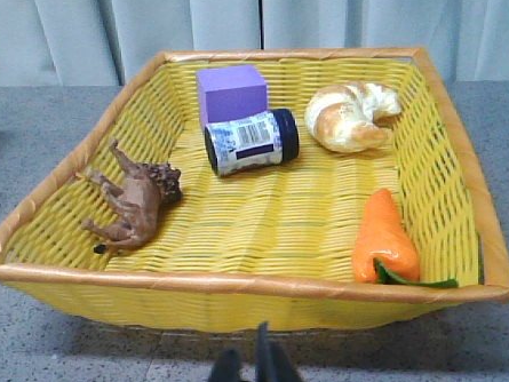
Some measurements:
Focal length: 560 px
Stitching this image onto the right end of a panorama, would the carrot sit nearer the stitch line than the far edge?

no

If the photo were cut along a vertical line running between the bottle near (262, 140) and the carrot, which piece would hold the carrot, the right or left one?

right

